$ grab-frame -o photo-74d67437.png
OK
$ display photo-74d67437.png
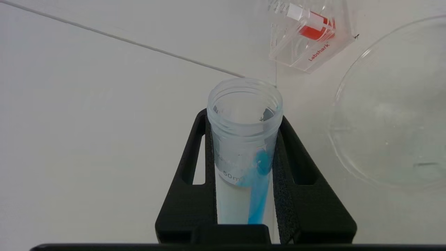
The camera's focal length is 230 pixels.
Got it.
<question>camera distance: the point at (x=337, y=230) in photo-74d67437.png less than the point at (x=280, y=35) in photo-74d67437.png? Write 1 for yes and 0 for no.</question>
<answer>1</answer>
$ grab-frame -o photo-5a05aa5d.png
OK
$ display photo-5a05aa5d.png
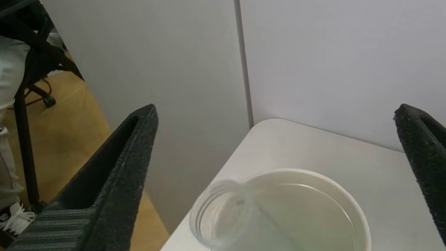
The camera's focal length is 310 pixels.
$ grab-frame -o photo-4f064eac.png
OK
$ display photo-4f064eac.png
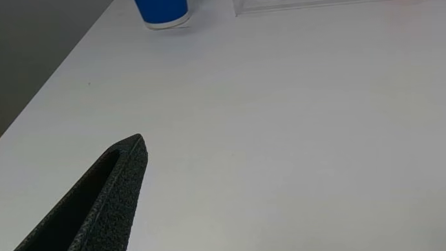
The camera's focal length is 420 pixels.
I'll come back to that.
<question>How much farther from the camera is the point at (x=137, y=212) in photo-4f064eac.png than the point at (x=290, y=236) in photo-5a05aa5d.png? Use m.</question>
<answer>0.13</answer>
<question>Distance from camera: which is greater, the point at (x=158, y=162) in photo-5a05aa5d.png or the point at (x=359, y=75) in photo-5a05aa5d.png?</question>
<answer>point at (x=158, y=162) in photo-5a05aa5d.png</answer>
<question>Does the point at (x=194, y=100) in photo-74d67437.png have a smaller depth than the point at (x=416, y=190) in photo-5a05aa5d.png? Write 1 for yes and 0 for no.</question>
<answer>0</answer>
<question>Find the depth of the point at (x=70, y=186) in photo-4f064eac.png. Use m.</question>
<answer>0.33</answer>
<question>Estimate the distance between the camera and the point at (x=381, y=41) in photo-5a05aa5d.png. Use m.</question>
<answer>0.24</answer>
